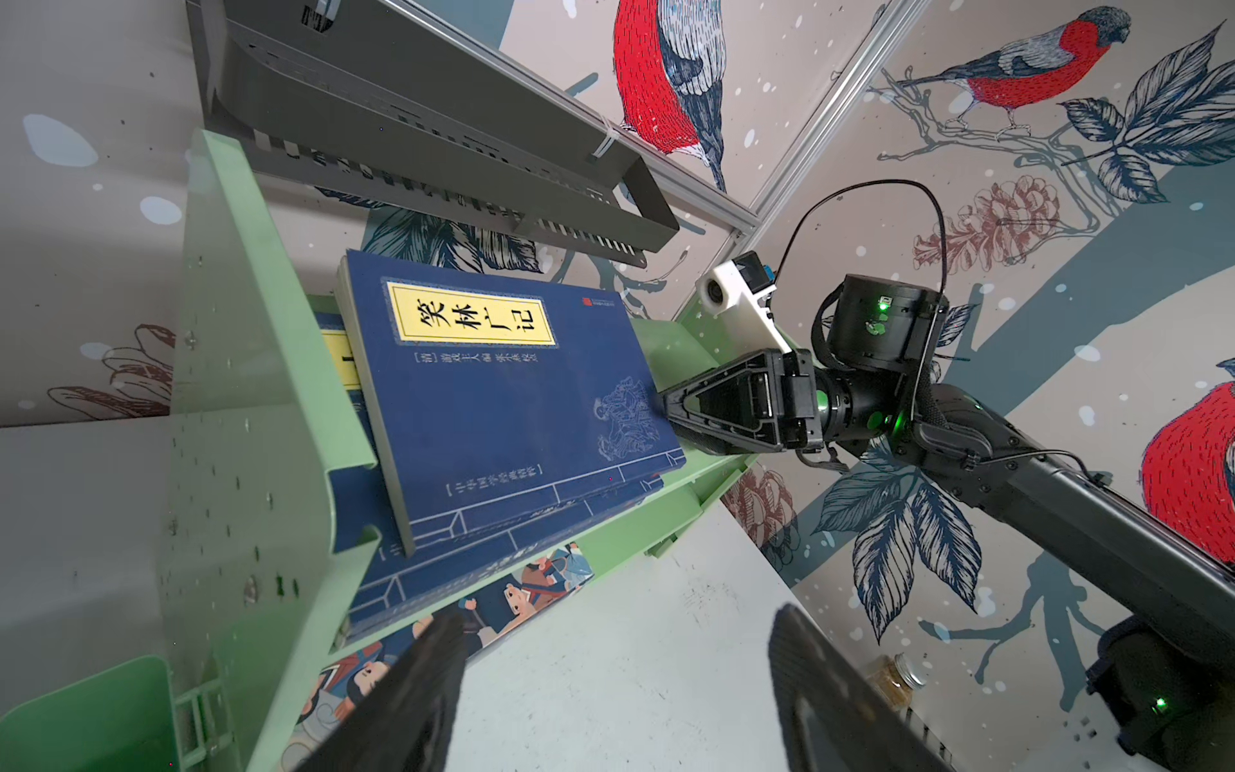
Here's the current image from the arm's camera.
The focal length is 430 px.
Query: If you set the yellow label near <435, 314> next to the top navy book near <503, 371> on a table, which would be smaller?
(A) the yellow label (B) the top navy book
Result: A
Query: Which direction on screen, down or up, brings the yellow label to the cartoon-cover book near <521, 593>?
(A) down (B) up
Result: A
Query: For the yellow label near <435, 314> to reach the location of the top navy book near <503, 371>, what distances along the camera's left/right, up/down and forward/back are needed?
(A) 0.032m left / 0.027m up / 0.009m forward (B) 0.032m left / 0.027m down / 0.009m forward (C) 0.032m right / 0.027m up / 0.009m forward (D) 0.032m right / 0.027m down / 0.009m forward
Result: D
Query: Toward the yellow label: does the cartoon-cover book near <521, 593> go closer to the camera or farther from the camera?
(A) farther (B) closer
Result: B
